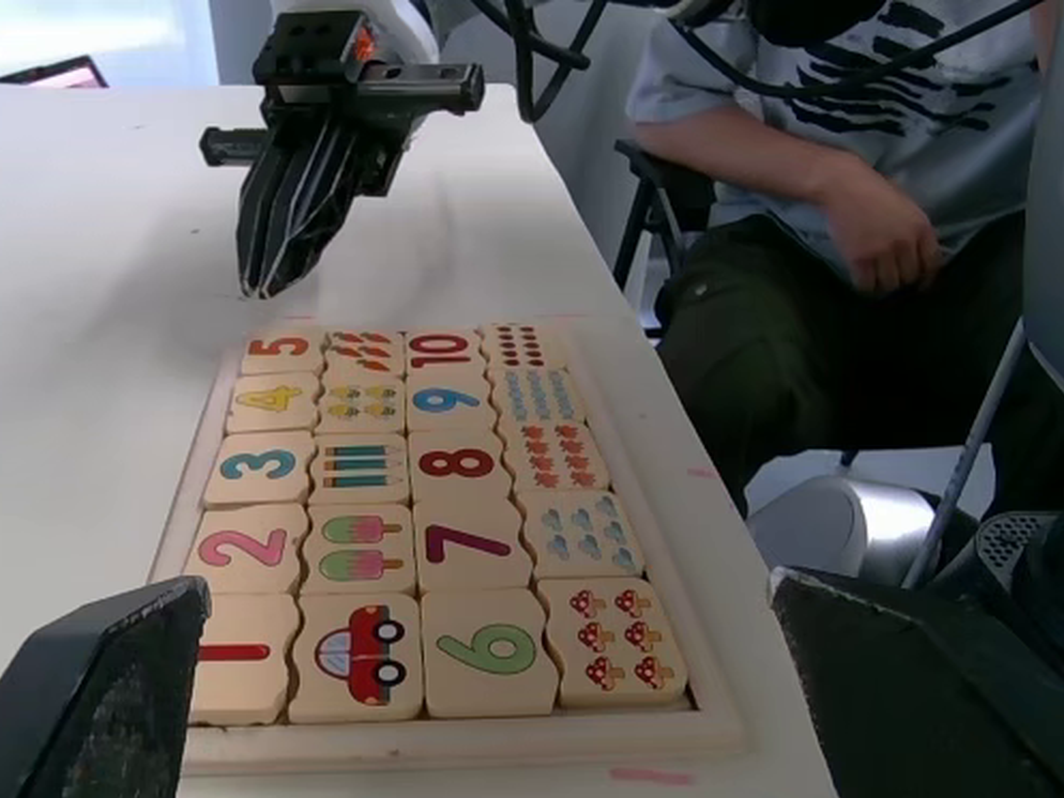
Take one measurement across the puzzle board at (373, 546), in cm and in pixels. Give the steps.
True size ≈ 13.2 cm
Edges: (156, 555), (661, 535)
Size in the image = √((661 - 156)² + (555 - 535)²) = 505 px
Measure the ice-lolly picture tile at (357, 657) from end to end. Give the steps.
True size ≈ 2.8 cm
Edges: (294, 657), (420, 657)
Size in the image = 420 - 294 = 126 px
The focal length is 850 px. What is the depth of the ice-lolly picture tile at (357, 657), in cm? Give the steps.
Distance = focal length × true size / size in the image = 850 × 2.8 / 126 = 18.9 cm
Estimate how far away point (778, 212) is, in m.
0.911
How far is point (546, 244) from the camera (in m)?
0.409
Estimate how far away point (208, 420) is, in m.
0.271
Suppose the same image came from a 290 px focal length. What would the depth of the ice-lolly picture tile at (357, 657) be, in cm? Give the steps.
Distance = focal length × true size / size in the image = 290 × 2.8 / 126 = 6.4 cm
